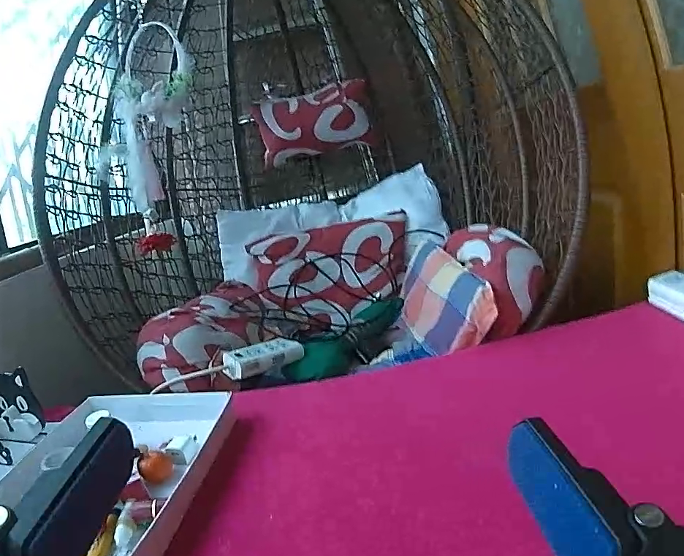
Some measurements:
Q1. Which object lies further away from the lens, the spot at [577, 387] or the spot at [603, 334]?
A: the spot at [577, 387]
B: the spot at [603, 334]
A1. B

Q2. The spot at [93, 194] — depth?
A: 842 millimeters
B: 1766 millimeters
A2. A

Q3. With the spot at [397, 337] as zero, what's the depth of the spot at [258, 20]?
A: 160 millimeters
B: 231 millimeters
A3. B

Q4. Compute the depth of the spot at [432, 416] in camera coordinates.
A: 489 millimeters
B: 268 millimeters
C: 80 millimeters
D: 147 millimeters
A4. A

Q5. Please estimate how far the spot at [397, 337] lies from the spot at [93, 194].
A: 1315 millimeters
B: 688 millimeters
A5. B

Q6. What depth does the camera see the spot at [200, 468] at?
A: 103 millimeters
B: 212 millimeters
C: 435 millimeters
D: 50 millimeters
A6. C

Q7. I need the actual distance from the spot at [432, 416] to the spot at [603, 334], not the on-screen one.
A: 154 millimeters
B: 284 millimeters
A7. B

